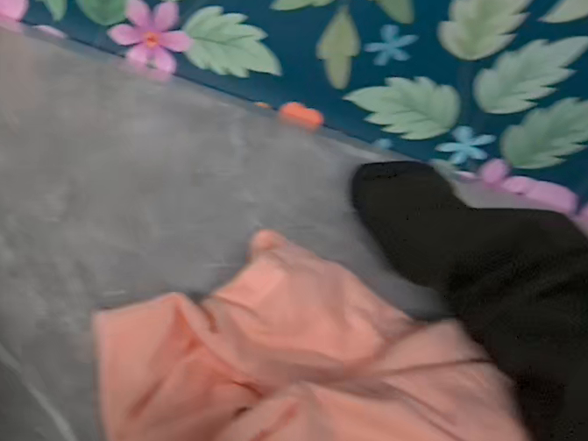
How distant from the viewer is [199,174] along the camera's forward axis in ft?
1.254

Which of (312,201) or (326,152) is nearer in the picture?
(312,201)

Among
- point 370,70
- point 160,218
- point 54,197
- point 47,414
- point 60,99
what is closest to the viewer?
point 47,414

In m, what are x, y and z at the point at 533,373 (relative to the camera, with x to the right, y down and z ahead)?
(0.098, 0.063, 0.297)

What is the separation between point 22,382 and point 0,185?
0.117m

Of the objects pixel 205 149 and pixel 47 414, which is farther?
pixel 205 149

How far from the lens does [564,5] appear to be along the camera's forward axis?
1.439 ft

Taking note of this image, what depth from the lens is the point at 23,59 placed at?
38.4cm

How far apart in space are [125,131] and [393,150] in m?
0.227

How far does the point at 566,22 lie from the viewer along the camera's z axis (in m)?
0.447

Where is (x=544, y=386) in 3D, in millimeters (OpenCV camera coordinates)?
(100, 67, 292)

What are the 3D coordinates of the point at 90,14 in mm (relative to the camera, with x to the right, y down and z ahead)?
(-156, -150, 433)

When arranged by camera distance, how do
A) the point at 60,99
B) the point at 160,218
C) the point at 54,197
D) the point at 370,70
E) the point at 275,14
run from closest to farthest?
the point at 54,197 < the point at 160,218 < the point at 60,99 < the point at 275,14 < the point at 370,70

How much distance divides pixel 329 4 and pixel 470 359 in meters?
0.240

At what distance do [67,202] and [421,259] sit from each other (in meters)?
0.196

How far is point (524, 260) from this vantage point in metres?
0.309

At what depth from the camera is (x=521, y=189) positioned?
53.9 centimetres

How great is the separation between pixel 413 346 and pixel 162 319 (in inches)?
4.88

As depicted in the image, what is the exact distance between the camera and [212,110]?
430 mm

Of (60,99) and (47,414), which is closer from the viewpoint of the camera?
(47,414)

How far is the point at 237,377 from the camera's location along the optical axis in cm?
27.8

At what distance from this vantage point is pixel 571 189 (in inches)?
21.17

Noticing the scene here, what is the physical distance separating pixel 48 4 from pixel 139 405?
12.33 inches
